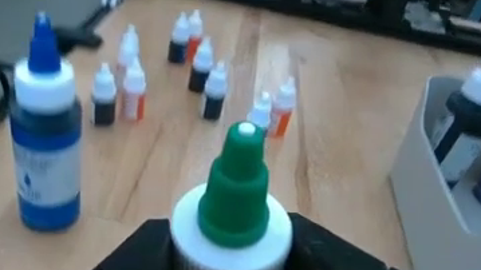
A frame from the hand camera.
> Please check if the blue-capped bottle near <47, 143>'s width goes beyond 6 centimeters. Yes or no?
no
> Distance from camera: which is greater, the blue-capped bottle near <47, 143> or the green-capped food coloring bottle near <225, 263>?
the blue-capped bottle
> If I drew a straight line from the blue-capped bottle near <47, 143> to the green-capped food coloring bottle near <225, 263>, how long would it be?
~14.8 centimeters
